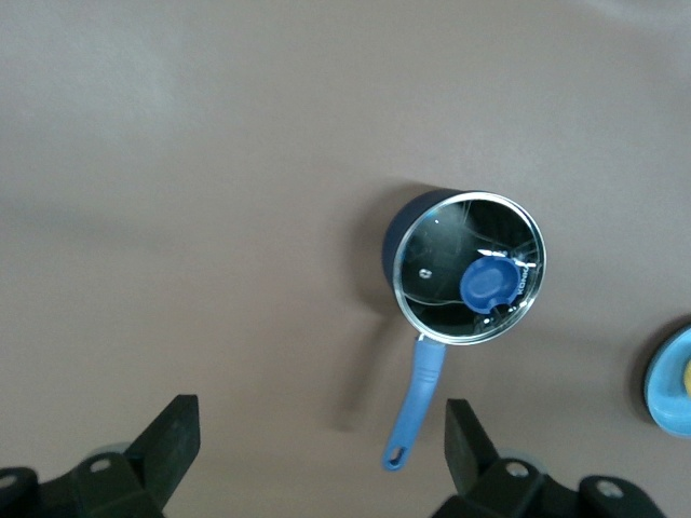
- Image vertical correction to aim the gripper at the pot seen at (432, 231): Up
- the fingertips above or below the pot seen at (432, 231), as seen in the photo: Below
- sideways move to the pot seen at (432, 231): Right 10.0 cm
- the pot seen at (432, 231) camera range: 45.2 cm
